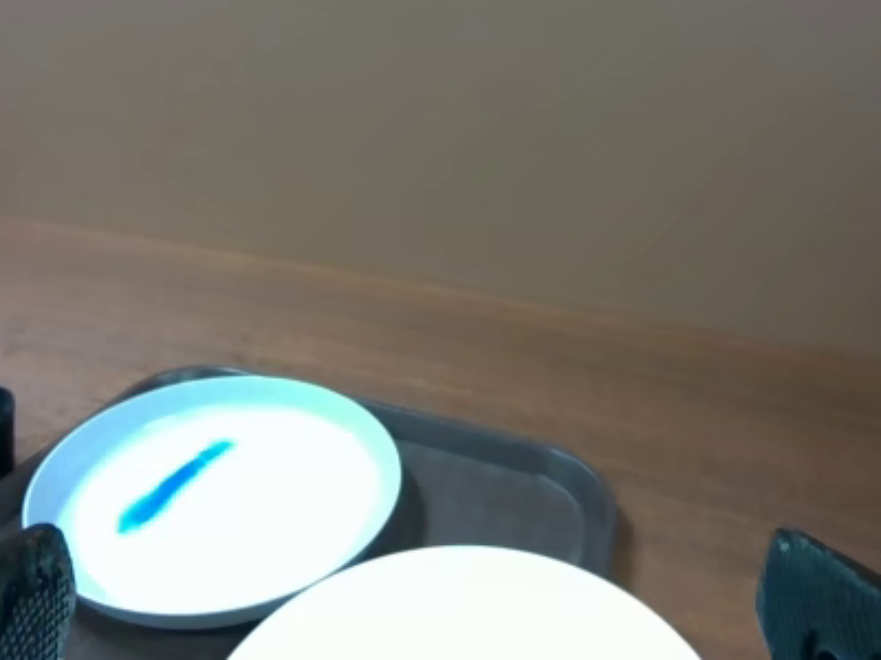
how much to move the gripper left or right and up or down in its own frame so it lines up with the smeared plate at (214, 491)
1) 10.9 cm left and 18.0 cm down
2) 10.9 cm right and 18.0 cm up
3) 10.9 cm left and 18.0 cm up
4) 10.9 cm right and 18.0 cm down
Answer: 1) 10.9 cm left and 18.0 cm down
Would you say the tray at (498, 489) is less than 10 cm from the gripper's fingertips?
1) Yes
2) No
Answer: 2) No
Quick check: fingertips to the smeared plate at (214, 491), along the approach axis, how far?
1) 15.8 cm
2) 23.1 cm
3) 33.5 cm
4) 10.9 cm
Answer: 2) 23.1 cm
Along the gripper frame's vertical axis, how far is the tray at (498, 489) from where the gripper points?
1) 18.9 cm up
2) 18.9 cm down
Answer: 2) 18.9 cm down
